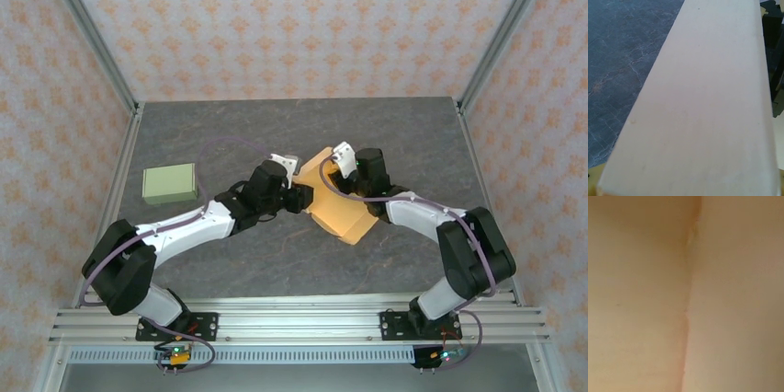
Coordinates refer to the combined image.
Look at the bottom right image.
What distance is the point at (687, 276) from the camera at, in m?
That's 0.078 metres.
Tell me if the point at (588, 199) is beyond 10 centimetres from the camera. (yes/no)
no
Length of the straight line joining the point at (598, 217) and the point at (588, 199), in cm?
It's about 0.4 centimetres.
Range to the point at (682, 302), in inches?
3.2 inches from the camera.
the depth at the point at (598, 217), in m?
Its depth is about 0.073 metres.
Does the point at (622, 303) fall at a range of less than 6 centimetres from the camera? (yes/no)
no
